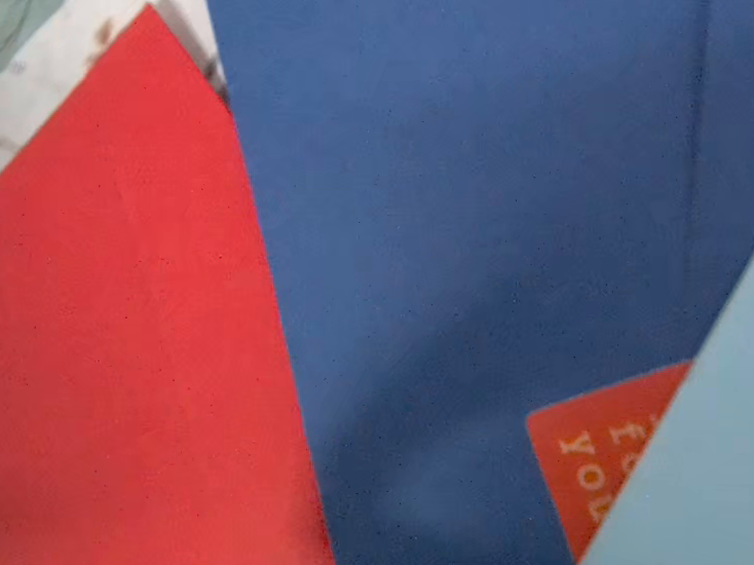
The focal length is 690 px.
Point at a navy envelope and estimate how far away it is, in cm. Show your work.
Position in the image: (500, 92)
Opposite edges: (209, 2), (729, 296)
Size in pixels = sqrt((729 - 209)^2 + (296 - 2)^2) = 597 px
Real size: about 9.4 cm
Distance = focal length * real size / size in pixels = 690 * 9.4 / 597 = 10.9 cm
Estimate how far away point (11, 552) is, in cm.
14.8
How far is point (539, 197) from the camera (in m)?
0.101
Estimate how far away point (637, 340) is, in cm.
9.7
